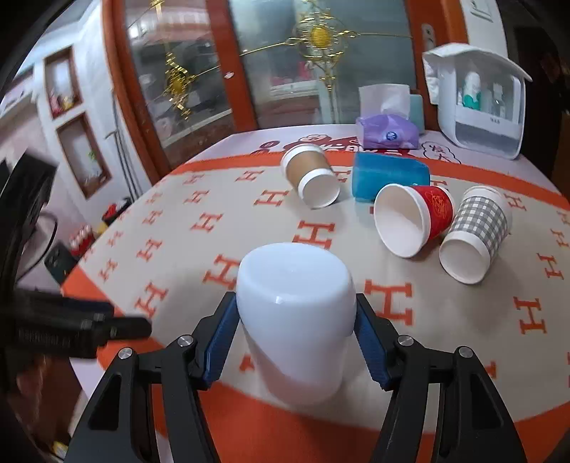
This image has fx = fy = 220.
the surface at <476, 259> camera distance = 14.7 cm
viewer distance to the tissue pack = 42.1 cm
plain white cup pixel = <295, 320>
